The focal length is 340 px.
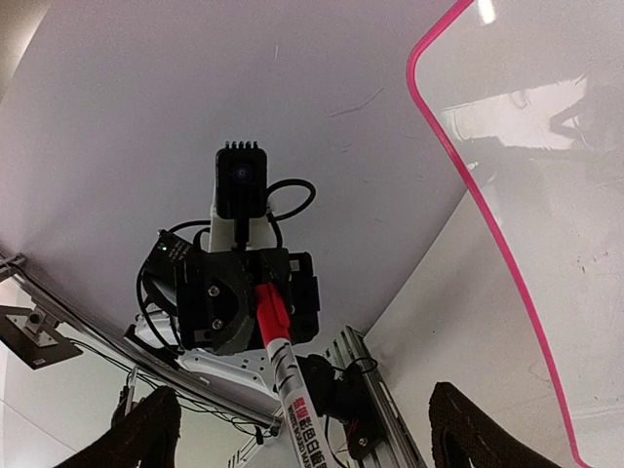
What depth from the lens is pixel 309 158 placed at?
23.95 inches

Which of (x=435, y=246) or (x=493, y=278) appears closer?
(x=493, y=278)

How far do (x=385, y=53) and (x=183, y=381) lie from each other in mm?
809

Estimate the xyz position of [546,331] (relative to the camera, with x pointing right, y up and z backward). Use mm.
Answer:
(151, -60, -167)

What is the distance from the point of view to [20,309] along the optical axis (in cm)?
58.8

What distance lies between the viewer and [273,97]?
57.5cm

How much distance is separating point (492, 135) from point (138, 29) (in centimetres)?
64.6

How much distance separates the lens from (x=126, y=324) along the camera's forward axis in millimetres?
651

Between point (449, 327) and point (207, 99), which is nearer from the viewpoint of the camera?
point (449, 327)

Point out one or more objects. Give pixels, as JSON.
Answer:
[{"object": "white barrel", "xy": [292, 400]}]

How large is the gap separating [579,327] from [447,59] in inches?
6.64

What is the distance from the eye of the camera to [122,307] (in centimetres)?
64.0

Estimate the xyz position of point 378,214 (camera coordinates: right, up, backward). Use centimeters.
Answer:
(14.5, 4.1, -64.5)

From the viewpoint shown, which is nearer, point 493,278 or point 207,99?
point 493,278

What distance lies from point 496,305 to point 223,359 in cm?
41.2

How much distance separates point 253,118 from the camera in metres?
0.581

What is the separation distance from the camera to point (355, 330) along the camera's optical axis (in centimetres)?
69.9

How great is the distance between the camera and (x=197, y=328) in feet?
0.729
